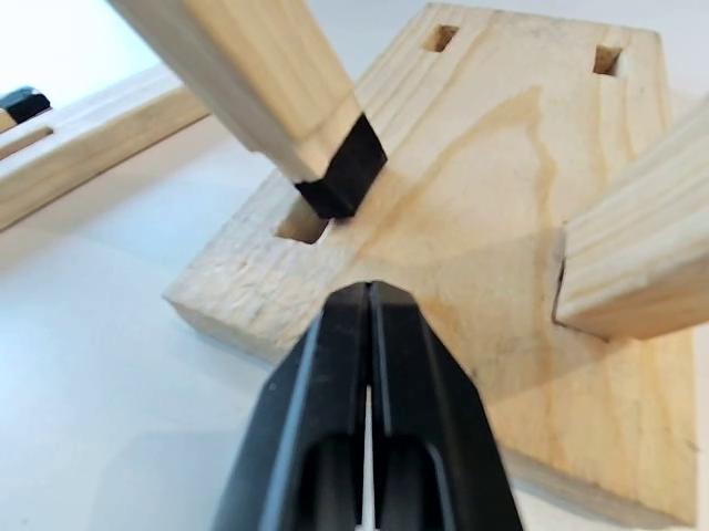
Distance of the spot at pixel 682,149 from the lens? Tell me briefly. About 6.8 cm from the camera.
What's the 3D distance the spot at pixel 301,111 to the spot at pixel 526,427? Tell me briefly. Best guess: 10.1 cm.
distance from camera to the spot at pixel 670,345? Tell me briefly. Approximately 8.9 cm.
